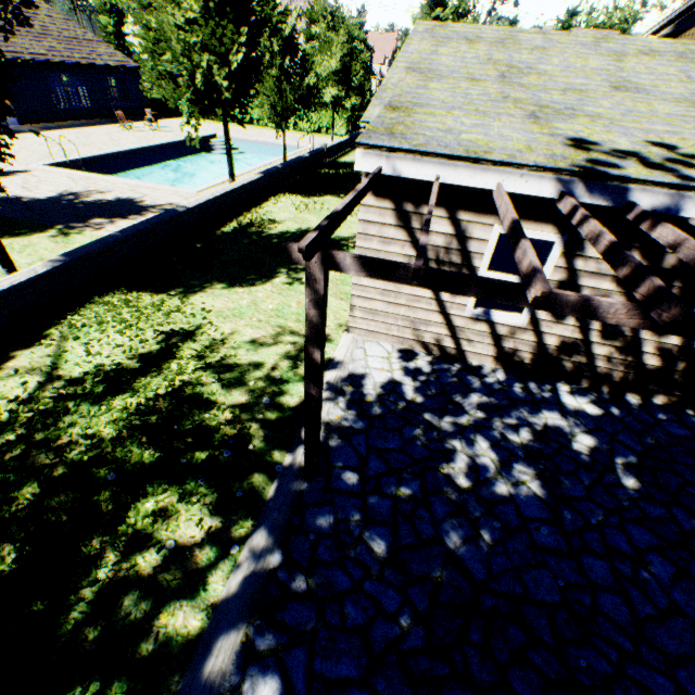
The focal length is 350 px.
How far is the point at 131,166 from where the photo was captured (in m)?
19.9

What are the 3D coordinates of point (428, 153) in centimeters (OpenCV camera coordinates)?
(105, -252, 452)

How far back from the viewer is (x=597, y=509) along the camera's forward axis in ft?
14.7

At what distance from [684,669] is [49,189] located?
19329mm

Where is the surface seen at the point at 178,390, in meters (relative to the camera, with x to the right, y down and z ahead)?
(-2.64, 0.67, 5.44)

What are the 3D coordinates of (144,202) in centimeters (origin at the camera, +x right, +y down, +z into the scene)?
(-734, -525, 1259)

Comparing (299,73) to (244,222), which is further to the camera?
(299,73)

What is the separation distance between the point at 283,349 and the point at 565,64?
1016 centimetres

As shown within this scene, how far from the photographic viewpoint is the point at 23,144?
18.4 meters

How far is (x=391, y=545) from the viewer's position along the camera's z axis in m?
3.93

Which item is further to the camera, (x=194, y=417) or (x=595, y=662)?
(x=194, y=417)

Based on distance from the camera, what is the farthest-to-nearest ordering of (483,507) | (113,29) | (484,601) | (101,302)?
1. (113,29)
2. (101,302)
3. (483,507)
4. (484,601)

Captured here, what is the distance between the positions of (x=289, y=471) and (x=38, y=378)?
440 centimetres

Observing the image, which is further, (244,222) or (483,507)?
(244,222)

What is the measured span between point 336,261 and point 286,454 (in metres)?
3.03

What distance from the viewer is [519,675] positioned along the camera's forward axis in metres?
3.13

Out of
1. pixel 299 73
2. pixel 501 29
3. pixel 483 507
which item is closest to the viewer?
pixel 483 507

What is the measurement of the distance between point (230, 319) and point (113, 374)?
7.53ft

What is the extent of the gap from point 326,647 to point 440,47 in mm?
13130

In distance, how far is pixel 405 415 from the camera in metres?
5.50

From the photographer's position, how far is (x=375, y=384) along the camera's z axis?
5.99 meters

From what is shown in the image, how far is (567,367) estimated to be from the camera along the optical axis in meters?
6.30

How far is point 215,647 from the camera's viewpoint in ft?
10.0
